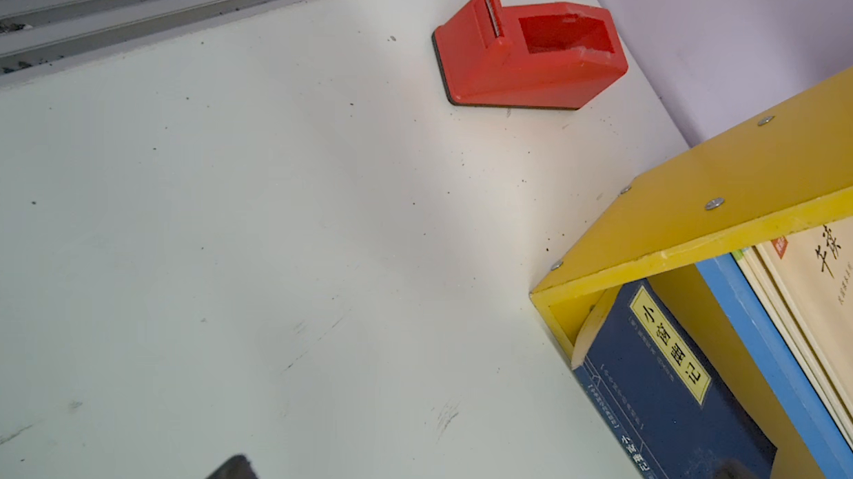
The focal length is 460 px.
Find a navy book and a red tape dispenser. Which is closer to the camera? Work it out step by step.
Navy book: at (675, 416), depth ≈ 36.1 cm
Red tape dispenser: at (486, 57), depth ≈ 32.2 cm
Depths: 32.2 < 36.1
Closer to the camera: red tape dispenser
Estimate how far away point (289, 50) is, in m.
0.299
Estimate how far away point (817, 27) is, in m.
0.452
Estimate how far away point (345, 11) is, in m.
0.332
